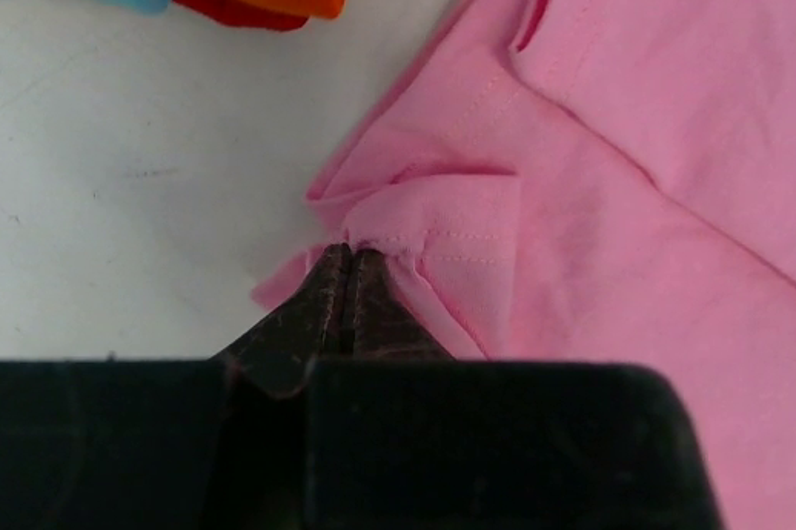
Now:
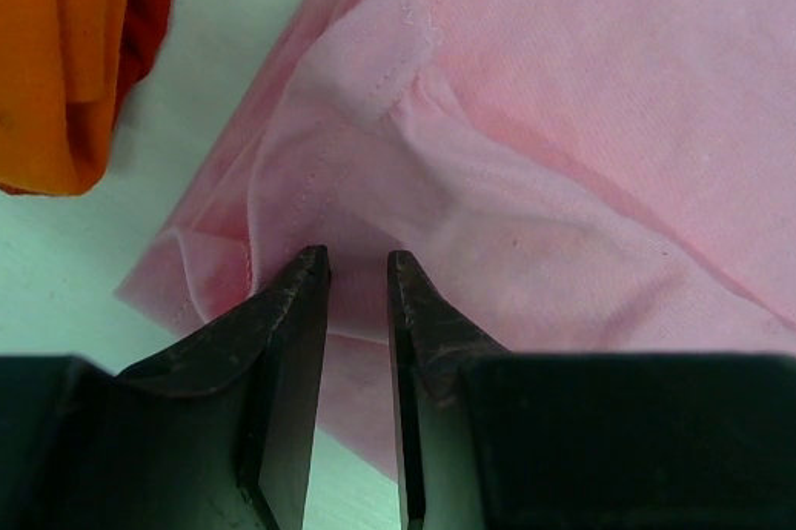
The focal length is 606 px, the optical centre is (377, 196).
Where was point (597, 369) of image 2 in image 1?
on the gripper
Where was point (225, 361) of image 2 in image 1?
on the gripper
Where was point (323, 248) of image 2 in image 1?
moved
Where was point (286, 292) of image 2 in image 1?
on the gripper
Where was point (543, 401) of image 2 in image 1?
on the gripper
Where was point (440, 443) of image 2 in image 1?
on the gripper
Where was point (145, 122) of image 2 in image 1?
out of view
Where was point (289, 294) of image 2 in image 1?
on the gripper
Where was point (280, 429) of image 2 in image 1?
on the gripper
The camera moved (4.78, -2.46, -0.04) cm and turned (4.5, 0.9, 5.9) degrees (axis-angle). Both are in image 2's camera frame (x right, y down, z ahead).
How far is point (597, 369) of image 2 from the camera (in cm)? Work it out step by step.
In image 1: it moves with the camera, so can't triangulate
Depth by eye ≈ 3.5 cm
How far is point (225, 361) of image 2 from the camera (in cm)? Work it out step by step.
In image 1: it moves with the camera, so can't triangulate
Depth by eye ≈ 8.0 cm
